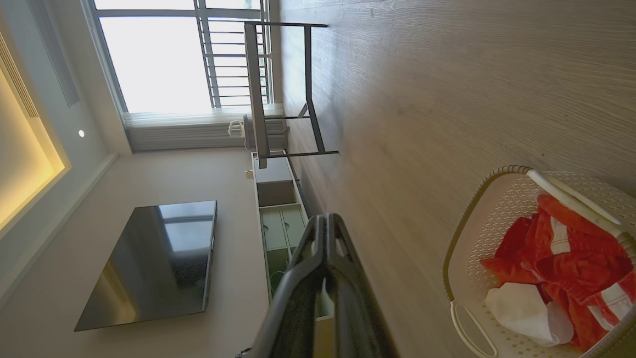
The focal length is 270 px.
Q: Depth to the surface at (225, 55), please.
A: The surface at (225, 55) sits 3.44 meters from the camera.
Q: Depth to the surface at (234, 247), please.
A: The surface at (234, 247) sits 2.19 meters from the camera.
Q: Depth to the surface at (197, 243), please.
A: The surface at (197, 243) sits 2.08 meters from the camera.
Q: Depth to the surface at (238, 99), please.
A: The surface at (238, 99) sits 3.73 meters from the camera.
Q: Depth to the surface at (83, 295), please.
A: The surface at (83, 295) sits 1.76 meters from the camera.
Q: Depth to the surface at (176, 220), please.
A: The surface at (176, 220) sits 2.31 meters from the camera.
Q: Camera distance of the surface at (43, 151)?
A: Along the camera's viewing axis, the surface at (43, 151) is 2.42 meters out.
